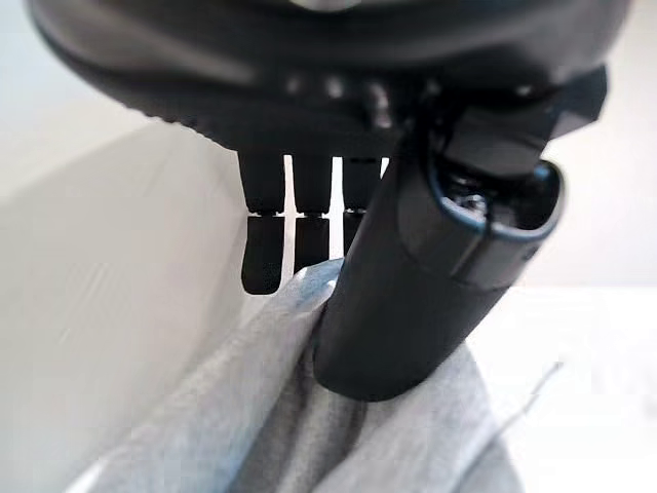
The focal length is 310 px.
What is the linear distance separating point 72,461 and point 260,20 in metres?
0.184

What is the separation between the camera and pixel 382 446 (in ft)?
0.256

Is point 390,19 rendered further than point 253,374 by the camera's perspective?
No

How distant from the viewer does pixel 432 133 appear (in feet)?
0.159

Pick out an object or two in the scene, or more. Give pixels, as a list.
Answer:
- cloth (266, 410)

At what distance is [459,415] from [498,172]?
0.176 ft

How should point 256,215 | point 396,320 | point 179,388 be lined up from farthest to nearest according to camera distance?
point 256,215
point 179,388
point 396,320

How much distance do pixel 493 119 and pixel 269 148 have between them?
0.056m

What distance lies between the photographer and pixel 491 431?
7.4 cm

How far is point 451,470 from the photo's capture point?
0.235 feet

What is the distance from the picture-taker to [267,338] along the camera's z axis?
92 mm

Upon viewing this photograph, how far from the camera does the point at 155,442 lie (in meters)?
0.077

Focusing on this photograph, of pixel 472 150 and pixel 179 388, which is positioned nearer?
pixel 472 150

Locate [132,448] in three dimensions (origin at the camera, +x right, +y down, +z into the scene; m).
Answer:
(-0.052, 0.047, 0.076)

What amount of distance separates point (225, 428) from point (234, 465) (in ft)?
0.037

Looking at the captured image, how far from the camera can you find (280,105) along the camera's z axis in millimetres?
53

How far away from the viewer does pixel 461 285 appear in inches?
2.07

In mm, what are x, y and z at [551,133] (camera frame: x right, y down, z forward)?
(28, -16, 42)
